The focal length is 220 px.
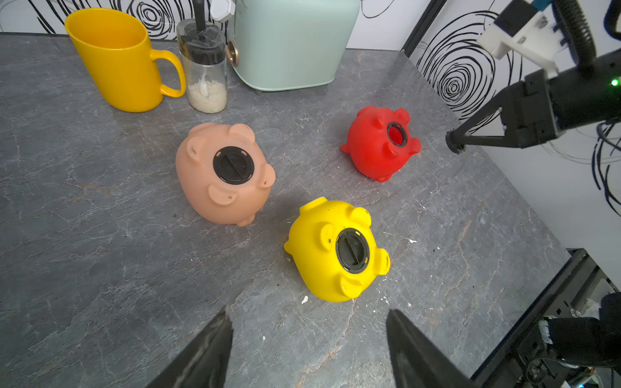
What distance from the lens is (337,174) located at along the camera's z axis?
0.407 meters

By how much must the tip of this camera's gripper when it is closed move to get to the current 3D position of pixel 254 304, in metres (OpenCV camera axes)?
(-0.067, 0.076, 0.176)

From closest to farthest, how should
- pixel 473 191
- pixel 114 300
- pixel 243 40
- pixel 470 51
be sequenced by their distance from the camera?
1. pixel 114 300
2. pixel 243 40
3. pixel 473 191
4. pixel 470 51

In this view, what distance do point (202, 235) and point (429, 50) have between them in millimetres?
863

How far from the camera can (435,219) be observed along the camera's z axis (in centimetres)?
43.0

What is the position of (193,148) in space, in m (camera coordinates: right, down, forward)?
(-0.117, -0.046, 0.221)

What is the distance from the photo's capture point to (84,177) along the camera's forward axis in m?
0.279

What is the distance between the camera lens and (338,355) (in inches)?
10.75

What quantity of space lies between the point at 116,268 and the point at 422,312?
412mm

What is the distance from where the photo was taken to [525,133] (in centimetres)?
22.9

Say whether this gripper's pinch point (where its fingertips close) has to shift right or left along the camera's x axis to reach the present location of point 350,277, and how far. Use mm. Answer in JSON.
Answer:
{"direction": "right", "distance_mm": 44}

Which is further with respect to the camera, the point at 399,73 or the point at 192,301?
the point at 399,73

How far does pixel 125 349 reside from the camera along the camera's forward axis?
219mm

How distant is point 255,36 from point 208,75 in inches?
3.83

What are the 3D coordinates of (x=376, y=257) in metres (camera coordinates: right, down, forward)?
(0.077, 0.066, 0.247)

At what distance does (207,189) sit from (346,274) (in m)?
0.167

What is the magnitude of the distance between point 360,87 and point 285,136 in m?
0.282

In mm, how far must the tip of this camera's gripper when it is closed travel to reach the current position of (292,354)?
208

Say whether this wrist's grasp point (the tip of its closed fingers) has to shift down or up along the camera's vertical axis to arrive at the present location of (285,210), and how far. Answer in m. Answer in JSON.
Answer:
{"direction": "up", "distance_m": 0.028}

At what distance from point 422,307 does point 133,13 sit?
0.713 metres

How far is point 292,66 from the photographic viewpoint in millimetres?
408

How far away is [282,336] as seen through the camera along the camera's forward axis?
0.264 metres

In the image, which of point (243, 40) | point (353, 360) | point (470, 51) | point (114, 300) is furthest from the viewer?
point (470, 51)

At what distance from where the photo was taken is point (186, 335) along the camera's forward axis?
23.8cm

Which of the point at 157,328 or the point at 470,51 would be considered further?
the point at 470,51

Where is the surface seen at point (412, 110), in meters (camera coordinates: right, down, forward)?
(0.281, -0.218, 0.589)

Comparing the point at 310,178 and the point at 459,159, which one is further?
the point at 459,159
